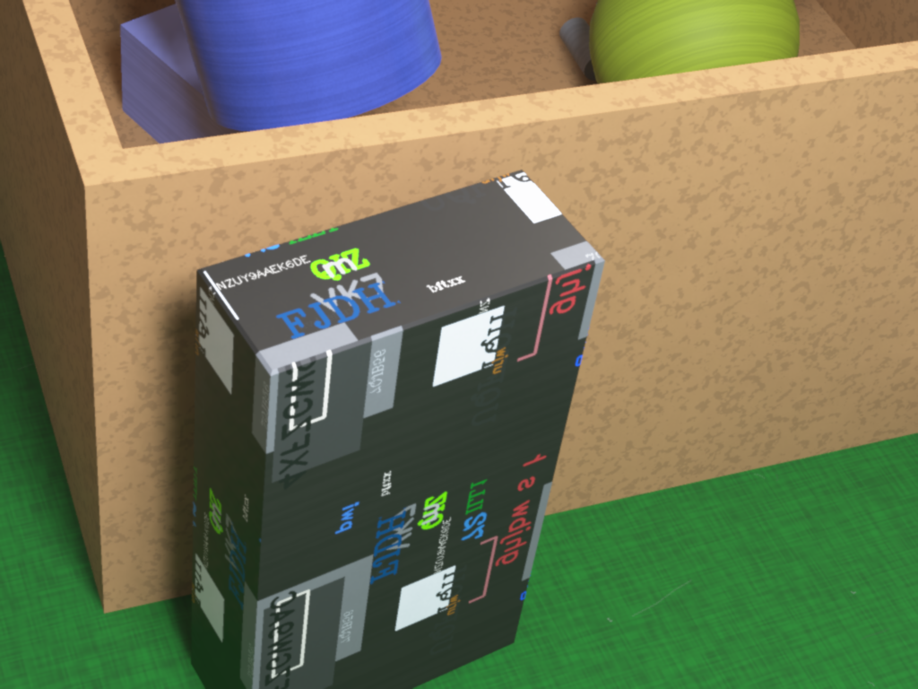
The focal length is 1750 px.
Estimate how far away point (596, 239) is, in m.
0.490
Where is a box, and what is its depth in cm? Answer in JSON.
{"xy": [382, 438], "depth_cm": 42.7}
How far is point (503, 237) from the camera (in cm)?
42.8
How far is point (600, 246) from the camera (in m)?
0.493
